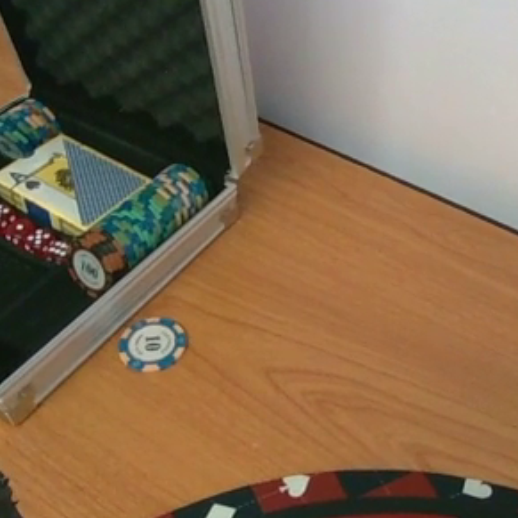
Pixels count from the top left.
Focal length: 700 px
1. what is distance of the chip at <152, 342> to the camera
0.422 m.
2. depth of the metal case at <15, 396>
0.368 m.
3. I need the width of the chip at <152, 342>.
0.040 m.
